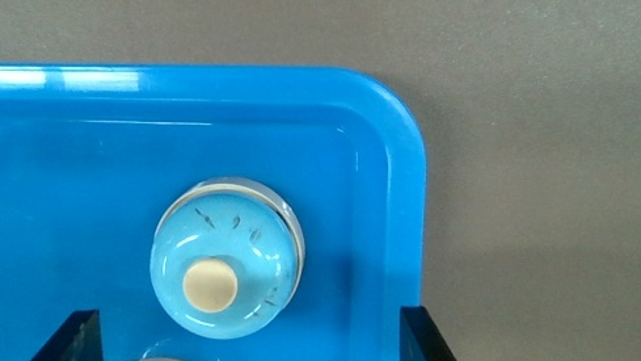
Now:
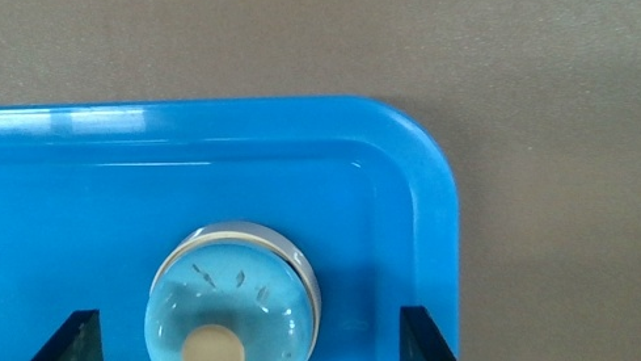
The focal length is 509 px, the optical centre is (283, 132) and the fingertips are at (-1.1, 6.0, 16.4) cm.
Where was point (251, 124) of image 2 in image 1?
[251, 88]
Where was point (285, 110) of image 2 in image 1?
[282, 78]
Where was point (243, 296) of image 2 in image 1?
[238, 237]
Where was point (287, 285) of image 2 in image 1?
[276, 230]
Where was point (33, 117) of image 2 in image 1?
[55, 74]
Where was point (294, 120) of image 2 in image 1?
[289, 86]
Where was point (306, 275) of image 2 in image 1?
[292, 224]
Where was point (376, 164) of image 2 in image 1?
[359, 130]
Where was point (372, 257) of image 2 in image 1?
[351, 220]
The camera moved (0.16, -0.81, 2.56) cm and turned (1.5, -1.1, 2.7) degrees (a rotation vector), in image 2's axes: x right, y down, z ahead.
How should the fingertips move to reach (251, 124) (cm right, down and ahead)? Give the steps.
In image 1: (251, 88)
Lens distortion: small
With the camera's turn undone = (251, 88) rotated by (-1.5, 1.1, -2.7) degrees = (259, 103)
Disparity in y = 103 - 124 = -21 px
Pixels from centre = 103 - 132 = -29 px
Depth = (focal length * move down - pixels from centre * move ahead) / disparity = (509 * (-0.81) - (-29) * 2.56) / (-21) = (-412.29 - (-74.24)) / (-21) = -338.05 / (-21) = 16.1 cm
Right of the camera = (x - centre x) * depth / focal length = (251 - 283) * 16.1 / 509 = -1.0 cm
Down from the camera = (y - centre y) * depth / focal length = (124 - 132) * 16.1 / 509 = -0.3 cm
Offset = (right, down, depth) - fingertips = (-1.0, -0.3, 16.1) - (-1.1, 6.0, 16.4) = (0.1, -6.3, -0.3) cm
Between the fingers? no
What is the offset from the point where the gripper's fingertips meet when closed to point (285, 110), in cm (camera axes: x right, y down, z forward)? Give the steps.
In image 1: (282, 78)
Lens distortion: small
With the camera's turn undone = (282, 78) rotated by (-1.5, 1.1, -2.7) degrees = (290, 91)
Disparity in y = 91 - 110 = -19 px
Pixels from centre = 91 - 132 = -41 px
Depth = (focal length * move down - pixels from centre * move ahead) / disparity = (509 * (-0.81) - (-41) * 2.56) / (-19) = (-412.29 - (-104.96)) / (-19) = -307.33 / (-19) = 16.2 cm
Right of the camera = (x - centre x) * depth / focal length = (285 - 283) * 16.2 / 509 = 0.1 cm
Down from the camera = (y - centre y) * depth / focal length = (110 - 132) * 16.2 / 509 = -0.7 cm
Offset = (right, down, depth) - fingertips = (0.1, -0.7, 16.2) - (-1.1, 6.0, 16.4) = (1.2, -6.7, -0.2) cm
Between the fingers? no
